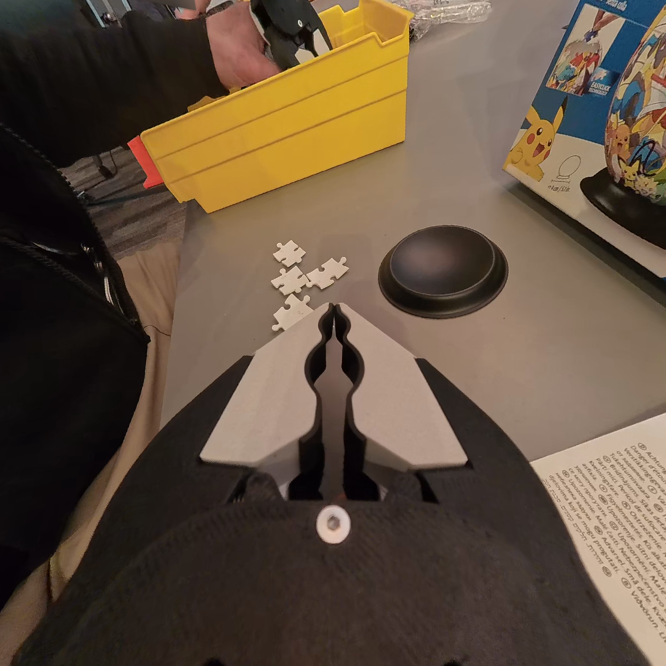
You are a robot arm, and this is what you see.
Query: How much distance separates the camera from the spot at 103,232? Reply in plain English.
Result: Roughly 221.6 cm.
Query: How much distance separates the camera from the spot at 611,553? Reply in plain English.
Result: Roughly 11.1 cm.
Query: How much distance separates the camera from the spot at 481,436? Reply in plain English.
Result: Roughly 7.0 cm.
